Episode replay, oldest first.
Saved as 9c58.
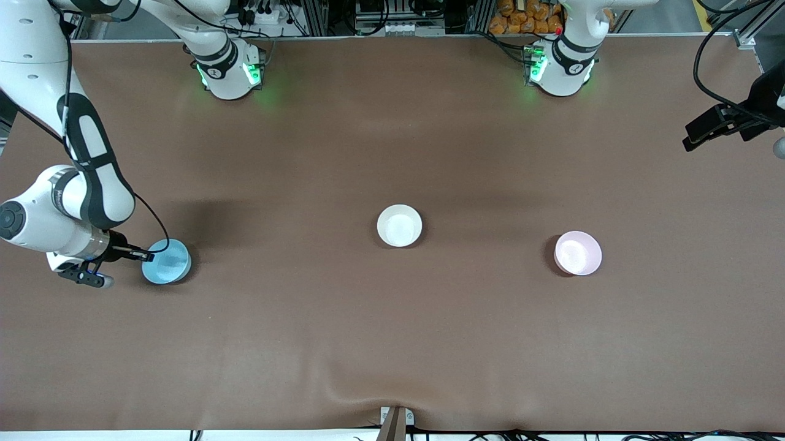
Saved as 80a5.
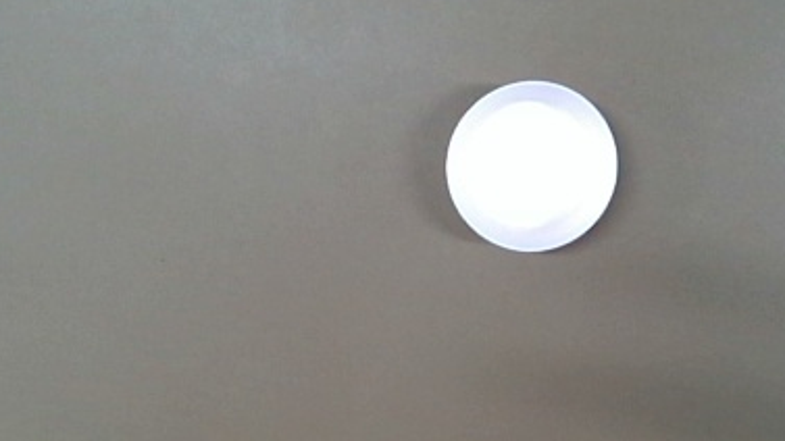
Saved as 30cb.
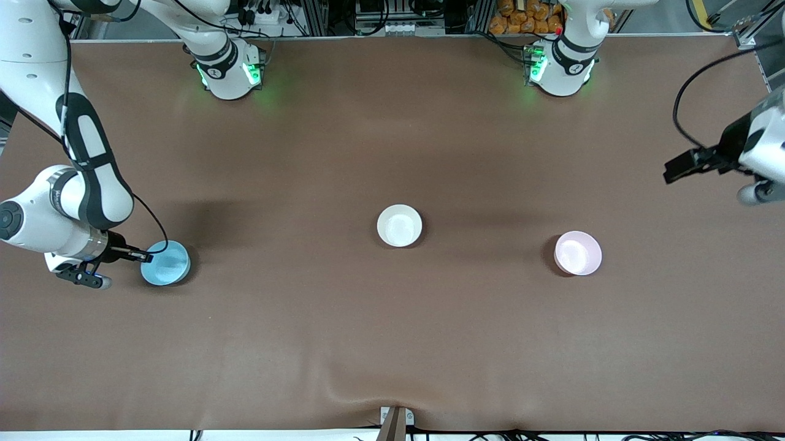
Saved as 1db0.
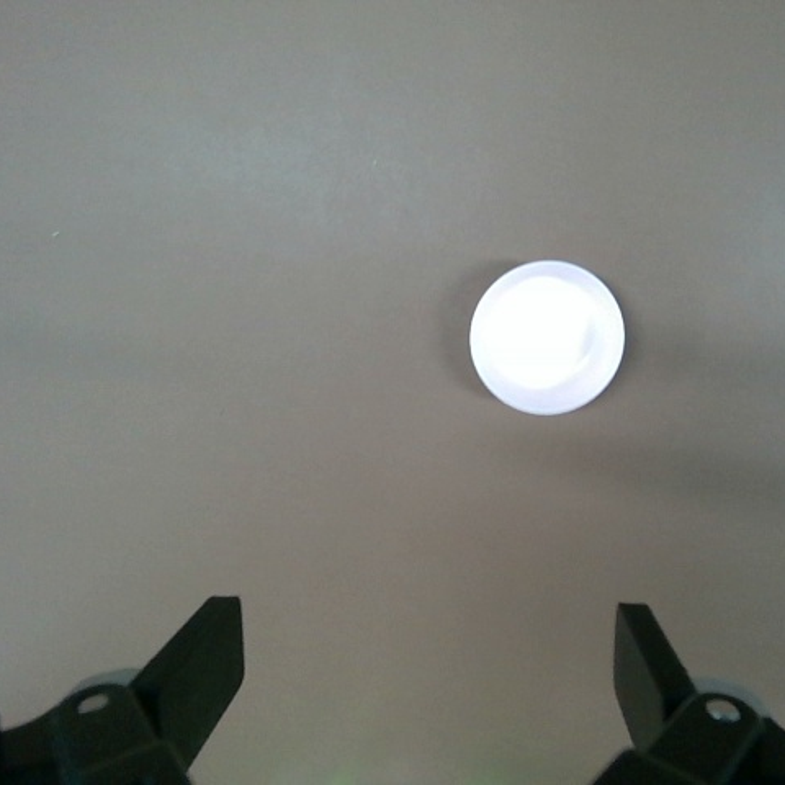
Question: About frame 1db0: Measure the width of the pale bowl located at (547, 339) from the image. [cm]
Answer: ~12.5 cm

